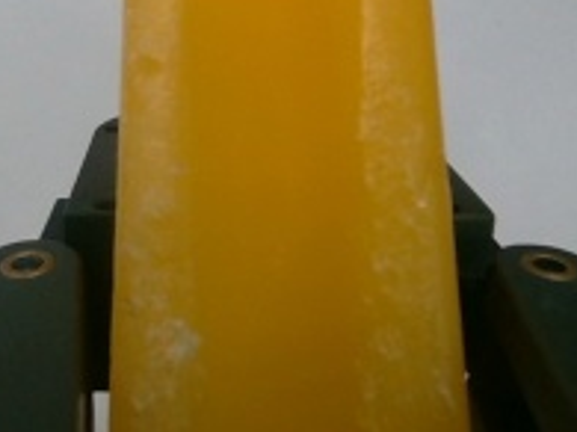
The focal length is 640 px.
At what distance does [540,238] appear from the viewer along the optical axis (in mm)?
244

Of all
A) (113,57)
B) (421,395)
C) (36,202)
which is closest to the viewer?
(421,395)

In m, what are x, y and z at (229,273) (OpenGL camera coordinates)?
(-0.007, -0.006, -0.070)

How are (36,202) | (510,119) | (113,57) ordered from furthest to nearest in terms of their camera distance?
1. (510,119)
2. (113,57)
3. (36,202)

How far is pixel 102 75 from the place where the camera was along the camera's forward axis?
0.22 metres

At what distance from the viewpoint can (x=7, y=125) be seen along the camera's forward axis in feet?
0.69

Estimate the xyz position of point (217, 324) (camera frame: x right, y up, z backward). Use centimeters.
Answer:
(-0.8, -1.1, -6.9)

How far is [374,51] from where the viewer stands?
7.6cm

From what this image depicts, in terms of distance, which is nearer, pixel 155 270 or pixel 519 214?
pixel 155 270

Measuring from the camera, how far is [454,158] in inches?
9.71

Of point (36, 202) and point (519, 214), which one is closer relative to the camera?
point (36, 202)

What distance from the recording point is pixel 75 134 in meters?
0.21

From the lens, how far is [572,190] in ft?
0.83

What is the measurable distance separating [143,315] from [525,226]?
0.661ft

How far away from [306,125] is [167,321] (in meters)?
0.03

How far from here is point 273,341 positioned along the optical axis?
6.9 cm

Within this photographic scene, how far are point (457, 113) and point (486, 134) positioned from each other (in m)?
0.01

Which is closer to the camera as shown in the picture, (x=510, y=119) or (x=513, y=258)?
(x=513, y=258)

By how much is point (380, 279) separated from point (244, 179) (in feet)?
0.06

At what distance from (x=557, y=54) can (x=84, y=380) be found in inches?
10.31

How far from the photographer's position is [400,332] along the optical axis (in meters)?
0.07

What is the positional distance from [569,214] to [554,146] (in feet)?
0.09

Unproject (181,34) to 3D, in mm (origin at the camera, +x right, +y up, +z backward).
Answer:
(-13, 22, -74)
